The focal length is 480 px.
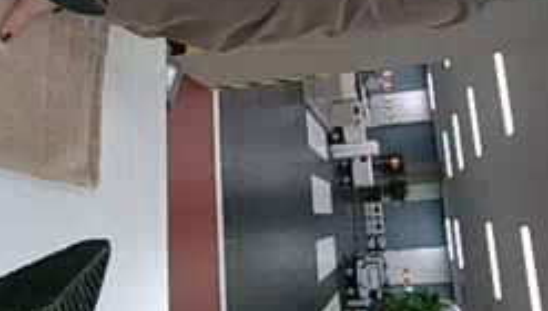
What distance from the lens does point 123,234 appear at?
590mm

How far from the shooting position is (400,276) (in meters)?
9.73

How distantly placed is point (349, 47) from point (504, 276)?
20.772ft

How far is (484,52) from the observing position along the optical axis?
2.71 meters

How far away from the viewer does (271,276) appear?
4380 millimetres

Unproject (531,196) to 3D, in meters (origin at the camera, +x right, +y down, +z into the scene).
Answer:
(3.007, 0.480, 5.518)

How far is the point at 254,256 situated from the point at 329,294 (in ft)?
12.30

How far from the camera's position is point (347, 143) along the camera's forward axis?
8.94 meters

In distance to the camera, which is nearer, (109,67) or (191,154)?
(109,67)

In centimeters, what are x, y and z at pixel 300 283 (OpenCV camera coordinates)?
(30.0, 141.1, 544.5)

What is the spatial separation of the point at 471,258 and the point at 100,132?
390.48 inches

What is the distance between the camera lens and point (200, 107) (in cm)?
307.1

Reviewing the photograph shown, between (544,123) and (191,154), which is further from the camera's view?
(544,123)

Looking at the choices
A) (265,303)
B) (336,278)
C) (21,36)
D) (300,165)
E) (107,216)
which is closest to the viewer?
(21,36)

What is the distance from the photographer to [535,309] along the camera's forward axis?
5695mm

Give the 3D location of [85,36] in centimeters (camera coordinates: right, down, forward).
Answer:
(-19.5, -12.4, 50.0)

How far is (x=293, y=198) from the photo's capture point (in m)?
5.61

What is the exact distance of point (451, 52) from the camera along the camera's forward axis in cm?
267.9

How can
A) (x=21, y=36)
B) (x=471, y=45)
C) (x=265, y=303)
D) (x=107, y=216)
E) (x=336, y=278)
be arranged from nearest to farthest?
(x=21, y=36), (x=107, y=216), (x=471, y=45), (x=265, y=303), (x=336, y=278)

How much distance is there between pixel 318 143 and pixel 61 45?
7.43 metres

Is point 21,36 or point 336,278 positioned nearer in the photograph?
point 21,36

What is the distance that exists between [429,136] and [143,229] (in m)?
9.41

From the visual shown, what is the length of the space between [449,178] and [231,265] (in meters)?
7.04
